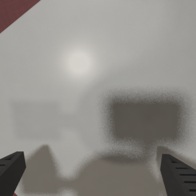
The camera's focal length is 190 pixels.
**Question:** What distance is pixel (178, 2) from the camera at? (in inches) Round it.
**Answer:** 5

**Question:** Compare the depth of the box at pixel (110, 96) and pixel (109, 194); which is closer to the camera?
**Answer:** box at pixel (110, 96)

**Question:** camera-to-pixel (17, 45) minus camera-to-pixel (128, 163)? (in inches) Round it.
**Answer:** -1

